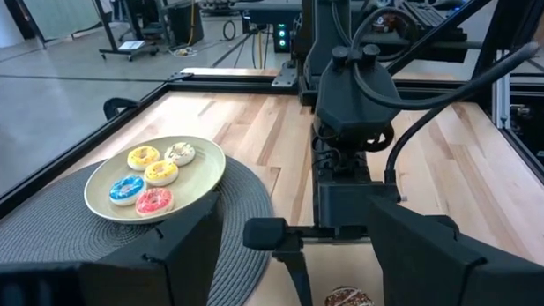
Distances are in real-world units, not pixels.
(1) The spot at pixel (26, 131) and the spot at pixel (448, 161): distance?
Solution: 2.89 metres
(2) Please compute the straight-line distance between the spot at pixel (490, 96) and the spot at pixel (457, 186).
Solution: 0.29 metres
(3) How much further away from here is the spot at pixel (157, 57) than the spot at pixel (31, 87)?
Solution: 0.67 metres
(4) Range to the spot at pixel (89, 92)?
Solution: 2.90 metres
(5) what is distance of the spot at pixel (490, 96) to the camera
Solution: 0.56 metres
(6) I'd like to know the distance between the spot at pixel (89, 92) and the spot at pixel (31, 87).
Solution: 0.78 metres
